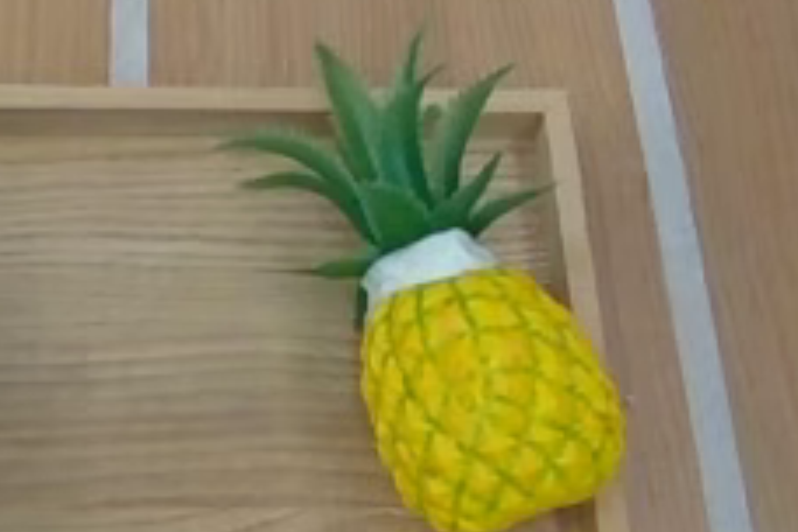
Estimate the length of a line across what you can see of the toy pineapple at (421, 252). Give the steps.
Real span ≈ 12.0 cm
Edges: (358, 77), (517, 519)
Span in the image = √((517 - 358)² + (519 - 77)²) = 470 px
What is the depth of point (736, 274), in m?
0.403
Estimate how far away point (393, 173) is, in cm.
34.3
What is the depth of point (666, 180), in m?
0.415
